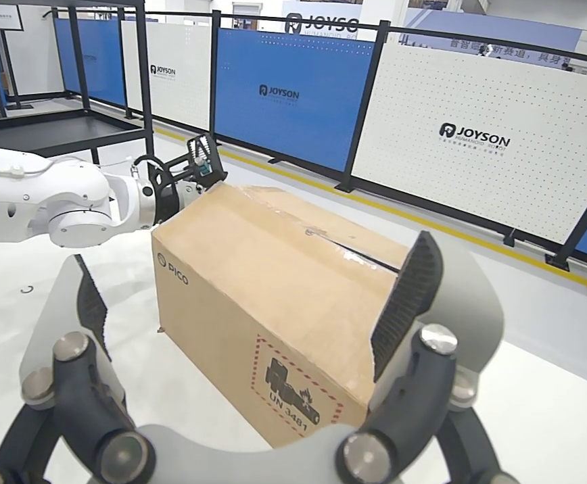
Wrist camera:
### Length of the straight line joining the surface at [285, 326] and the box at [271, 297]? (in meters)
0.031 meters

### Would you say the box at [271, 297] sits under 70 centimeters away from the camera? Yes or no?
yes

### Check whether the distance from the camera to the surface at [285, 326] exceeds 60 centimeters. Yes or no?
no

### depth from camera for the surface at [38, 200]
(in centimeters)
32.2 centimeters

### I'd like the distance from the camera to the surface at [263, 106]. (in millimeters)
2822 millimeters

